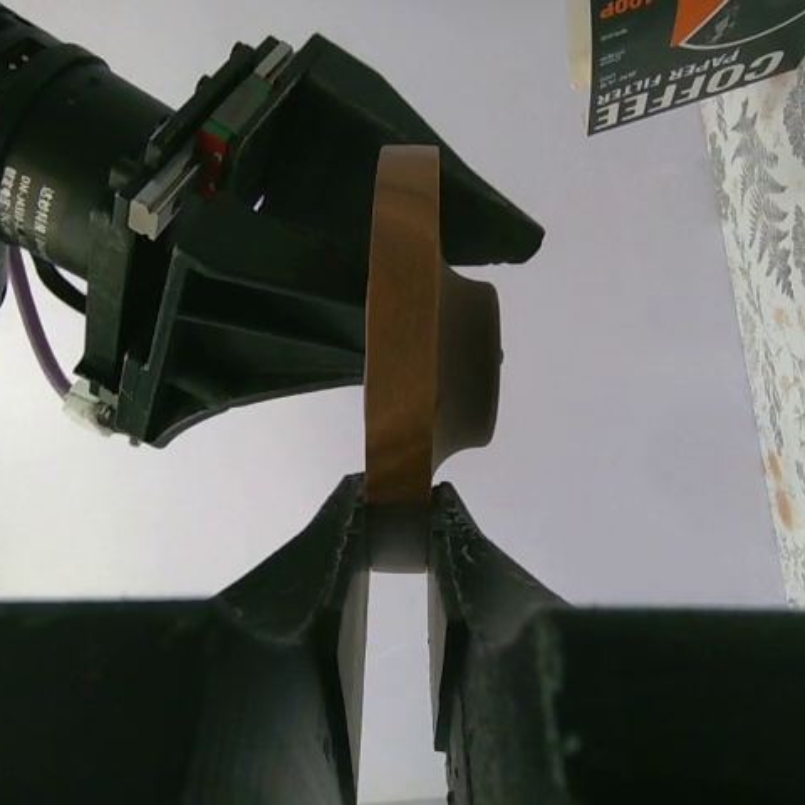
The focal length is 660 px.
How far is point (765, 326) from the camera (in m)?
0.546
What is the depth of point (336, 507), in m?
0.121
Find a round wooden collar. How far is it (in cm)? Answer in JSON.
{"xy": [433, 356], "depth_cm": 11.0}
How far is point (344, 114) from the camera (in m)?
0.178
